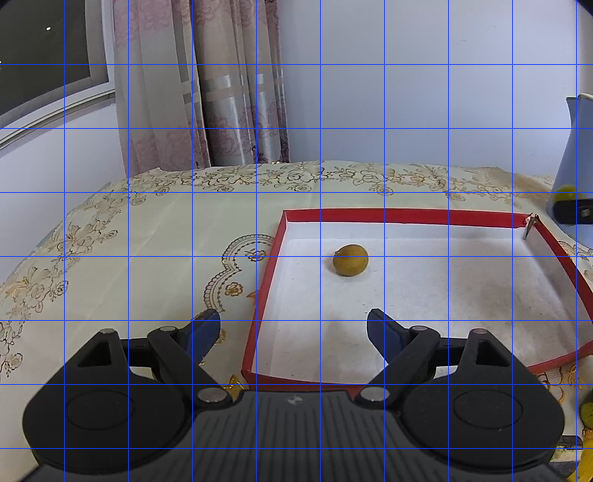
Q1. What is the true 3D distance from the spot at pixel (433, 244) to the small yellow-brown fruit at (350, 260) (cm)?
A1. Approx. 11.1 cm

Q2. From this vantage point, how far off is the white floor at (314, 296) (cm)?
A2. Approx. 23.3 cm

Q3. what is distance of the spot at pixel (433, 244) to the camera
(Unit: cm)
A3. Approx. 27.5 cm

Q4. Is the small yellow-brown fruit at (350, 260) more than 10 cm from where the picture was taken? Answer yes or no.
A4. Yes

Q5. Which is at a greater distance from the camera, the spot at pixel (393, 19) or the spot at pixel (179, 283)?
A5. The spot at pixel (393, 19)

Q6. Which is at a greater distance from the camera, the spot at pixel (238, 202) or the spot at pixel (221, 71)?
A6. The spot at pixel (221, 71)

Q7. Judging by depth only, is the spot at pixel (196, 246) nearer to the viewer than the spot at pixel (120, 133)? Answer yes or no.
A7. Yes

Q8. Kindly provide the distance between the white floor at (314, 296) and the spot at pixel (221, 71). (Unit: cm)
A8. Approx. 71.2 cm

